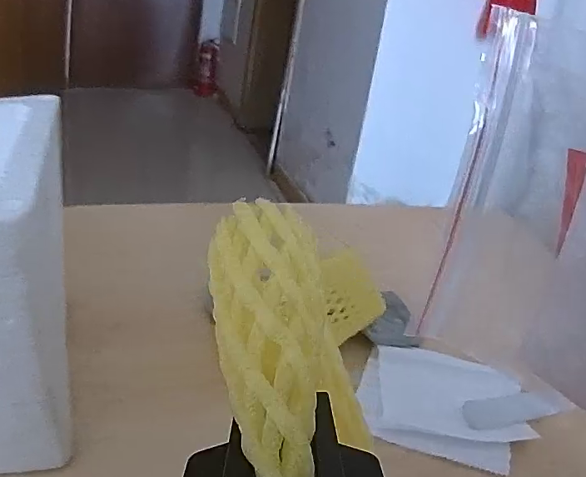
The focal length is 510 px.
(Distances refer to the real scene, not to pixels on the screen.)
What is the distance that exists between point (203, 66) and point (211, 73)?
87mm

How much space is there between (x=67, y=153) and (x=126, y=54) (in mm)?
1489

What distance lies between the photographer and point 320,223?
1.809ft

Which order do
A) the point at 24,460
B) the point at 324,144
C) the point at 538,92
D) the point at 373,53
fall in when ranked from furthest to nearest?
the point at 324,144
the point at 373,53
the point at 24,460
the point at 538,92

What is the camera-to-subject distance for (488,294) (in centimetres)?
18.0

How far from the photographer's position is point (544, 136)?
0.502ft

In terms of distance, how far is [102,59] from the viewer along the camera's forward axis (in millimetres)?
3583

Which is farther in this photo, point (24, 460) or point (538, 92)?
point (24, 460)

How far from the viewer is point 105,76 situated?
3.652m

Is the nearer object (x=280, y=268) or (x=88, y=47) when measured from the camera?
(x=280, y=268)

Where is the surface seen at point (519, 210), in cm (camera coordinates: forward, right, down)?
(16.5, 7.8, -1.0)

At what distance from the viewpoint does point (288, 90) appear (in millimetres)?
2329

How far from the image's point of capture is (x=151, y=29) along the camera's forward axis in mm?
3592

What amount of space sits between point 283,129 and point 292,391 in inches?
93.20

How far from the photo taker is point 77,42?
345.3 centimetres

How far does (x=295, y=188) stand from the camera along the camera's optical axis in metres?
2.271

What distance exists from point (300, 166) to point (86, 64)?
2.344 metres

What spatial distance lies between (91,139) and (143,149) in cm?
34.1

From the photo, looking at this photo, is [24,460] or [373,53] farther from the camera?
[373,53]

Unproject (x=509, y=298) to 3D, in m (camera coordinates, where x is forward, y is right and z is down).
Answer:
(0.174, 0.079, 0.021)

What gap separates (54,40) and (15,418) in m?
3.323

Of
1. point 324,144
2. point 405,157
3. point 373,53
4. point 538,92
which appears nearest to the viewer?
point 538,92

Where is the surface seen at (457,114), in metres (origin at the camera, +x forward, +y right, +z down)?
(1.744, 0.590, -0.449)
